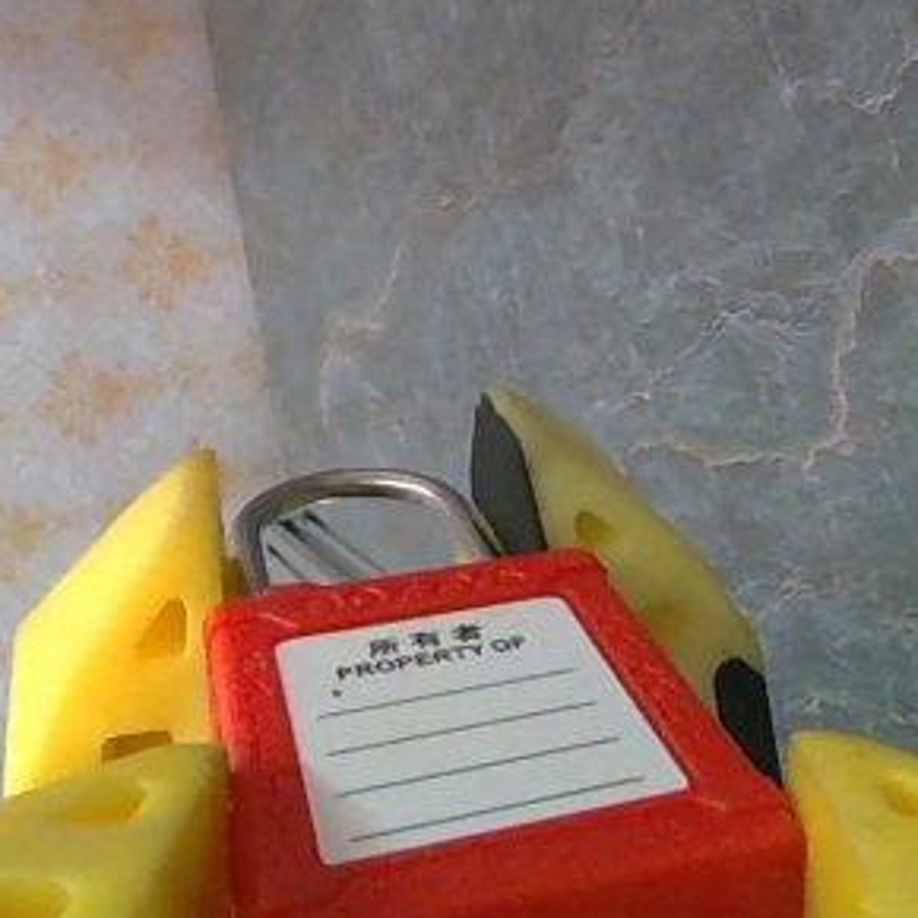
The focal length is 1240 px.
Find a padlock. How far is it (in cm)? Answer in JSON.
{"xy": [485, 786], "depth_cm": 8.7}
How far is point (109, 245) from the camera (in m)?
0.741
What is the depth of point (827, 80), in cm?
25.8
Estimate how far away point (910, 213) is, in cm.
24.6
